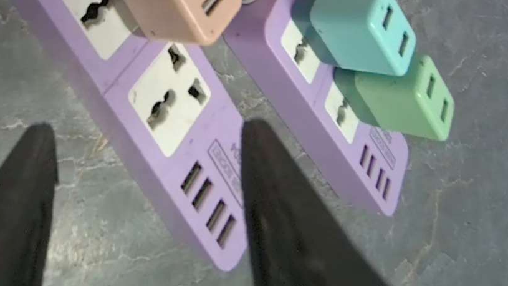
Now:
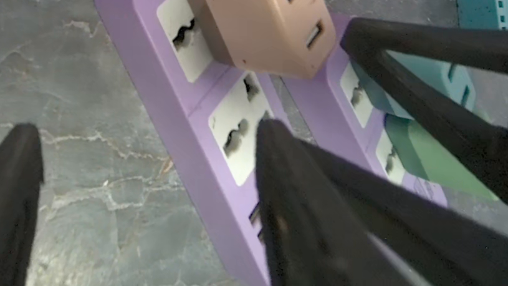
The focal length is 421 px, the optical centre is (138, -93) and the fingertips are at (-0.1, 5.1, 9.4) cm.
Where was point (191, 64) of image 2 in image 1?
[105, 41]
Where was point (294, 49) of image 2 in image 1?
[188, 15]
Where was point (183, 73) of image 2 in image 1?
[95, 50]
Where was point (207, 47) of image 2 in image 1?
[121, 22]
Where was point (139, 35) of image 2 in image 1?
[44, 16]
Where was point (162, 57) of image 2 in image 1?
[70, 36]
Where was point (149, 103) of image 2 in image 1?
[74, 84]
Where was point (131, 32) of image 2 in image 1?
[37, 14]
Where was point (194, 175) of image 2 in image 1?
[124, 150]
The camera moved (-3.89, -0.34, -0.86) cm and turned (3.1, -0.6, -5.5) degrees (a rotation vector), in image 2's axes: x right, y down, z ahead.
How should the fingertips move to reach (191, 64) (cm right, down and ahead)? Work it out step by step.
Same point in image 1: (105, 41)
Lens distortion: small
Corrected for the turn = (105, 41) rotated by (-3.1, 0.6, 5.5) degrees = (95, 63)
Disparity in x = 95 - 191 = -96 px
Pixels from centre = 95 - 138 = -43 px
Depth = (focal length · move right - pixels from centre · move ahead) / disparity = (421 · (-3.89) - (-43) · (-0.86)) / (-96) = (-1637.69 - 36.98) / (-96) = -1674.67 / (-96) = 17.4 cm
Right of the camera ≈ 2.2 cm
Down from the camera ≈ 6.1 cm
From the fingertips = (right, down, depth) - fingertips = (2.2, 6.1, 17.4) - (-0.1, 5.1, 9.4) = (2.3, 1.0, 8.0) cm
Would the fingertips close on that exact spot? no
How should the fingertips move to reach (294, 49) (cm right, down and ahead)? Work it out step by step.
Same point in image 1: (188, 15)
Lens distortion: small
Corrected for the turn = (188, 15) rotated by (-3.1, 0.6, 5.5) degrees = (181, 44)
Disparity in x = 181 - 294 = -113 px
Pixels from centre = 181 - 138 = 43 px
Depth = (focal length · move right - pixels from centre · move ahead) / disparity = (421 · (-3.89) - 43 · (-0.86)) / (-113) = (-1637.69 - (-36.98)) / (-113) = -1600.71 / (-113) = 14.2 cm
Right of the camera ≈ 5.2 cm
Down from the camera ≈ 4.4 cm
From the fingertips = (right, down, depth) - fingertips = (5.2, 4.4, 14.2) - (-0.1, 5.1, 9.4) = (5.3, -0.7, 4.8) cm
Would the fingertips close on that exact spot? no
